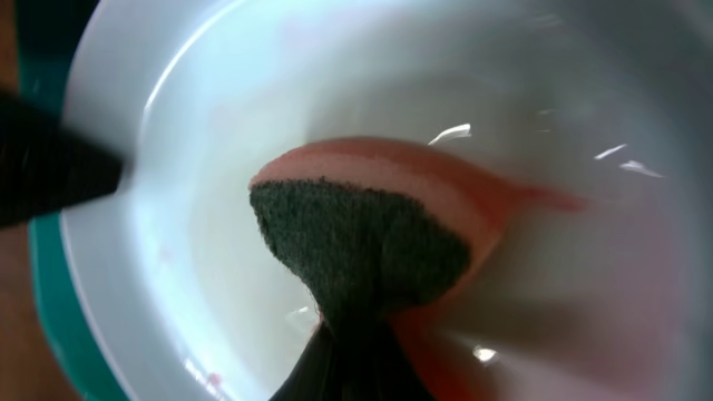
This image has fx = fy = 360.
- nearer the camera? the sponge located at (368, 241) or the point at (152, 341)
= sponge located at (368, 241)
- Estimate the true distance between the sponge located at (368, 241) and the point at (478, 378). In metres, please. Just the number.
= 0.053
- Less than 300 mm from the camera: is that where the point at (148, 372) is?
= Yep.
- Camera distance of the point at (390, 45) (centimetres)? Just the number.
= 8.6
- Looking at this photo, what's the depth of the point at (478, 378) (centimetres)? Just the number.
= 9.9
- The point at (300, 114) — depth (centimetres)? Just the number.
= 10.0
